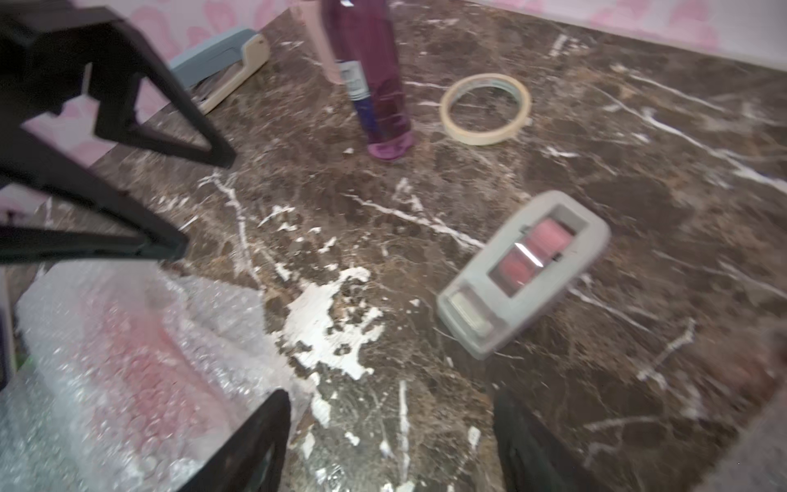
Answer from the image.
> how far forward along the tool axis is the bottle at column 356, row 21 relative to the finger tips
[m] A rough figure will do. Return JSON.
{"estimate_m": 0.18}
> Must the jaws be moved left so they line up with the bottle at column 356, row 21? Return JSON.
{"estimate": true}
